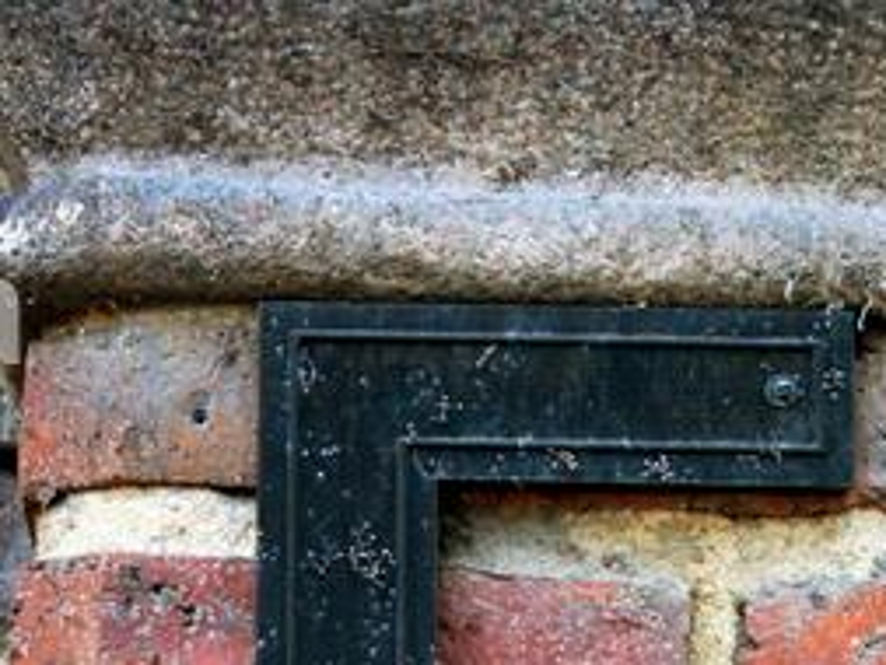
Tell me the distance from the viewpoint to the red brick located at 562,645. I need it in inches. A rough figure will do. 48 inches
